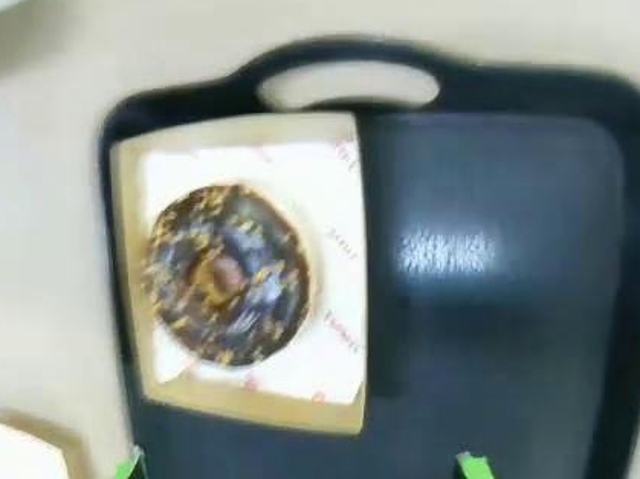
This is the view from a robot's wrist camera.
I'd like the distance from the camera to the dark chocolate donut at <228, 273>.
259 mm
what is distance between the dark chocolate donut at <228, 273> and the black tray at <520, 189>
140 mm
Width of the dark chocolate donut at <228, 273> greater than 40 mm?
yes
